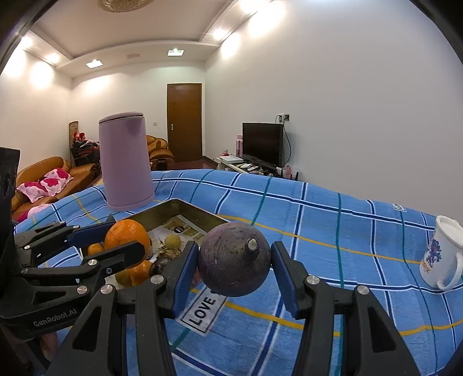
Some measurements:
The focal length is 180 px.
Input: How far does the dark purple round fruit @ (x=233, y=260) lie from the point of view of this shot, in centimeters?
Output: ~9.7 cm.
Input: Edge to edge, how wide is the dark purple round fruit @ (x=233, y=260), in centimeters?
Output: ~4.5 cm.
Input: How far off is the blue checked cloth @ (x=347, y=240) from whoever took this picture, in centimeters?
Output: ~26.0 cm.
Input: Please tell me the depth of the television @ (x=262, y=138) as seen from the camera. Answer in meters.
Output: ~1.895 m.
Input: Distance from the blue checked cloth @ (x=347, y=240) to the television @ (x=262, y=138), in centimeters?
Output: ~180.2 cm.
